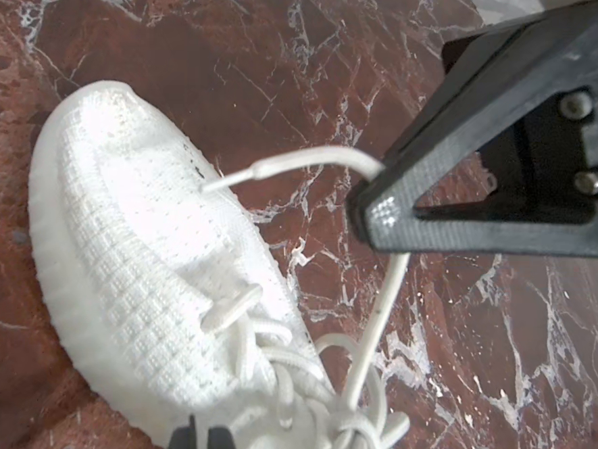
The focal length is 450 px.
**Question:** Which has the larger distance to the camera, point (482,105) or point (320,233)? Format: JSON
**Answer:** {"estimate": "point (320,233)"}

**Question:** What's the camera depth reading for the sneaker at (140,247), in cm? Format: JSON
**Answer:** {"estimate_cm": 14}

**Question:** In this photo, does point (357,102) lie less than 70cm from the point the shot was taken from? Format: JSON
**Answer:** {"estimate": true}

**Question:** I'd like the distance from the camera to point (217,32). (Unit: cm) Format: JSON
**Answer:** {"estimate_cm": 26}

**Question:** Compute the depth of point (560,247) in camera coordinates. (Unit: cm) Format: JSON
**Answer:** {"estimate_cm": 15}

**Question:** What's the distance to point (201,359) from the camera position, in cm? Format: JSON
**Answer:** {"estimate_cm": 14}

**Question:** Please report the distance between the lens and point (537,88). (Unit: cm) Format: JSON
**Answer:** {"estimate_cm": 14}

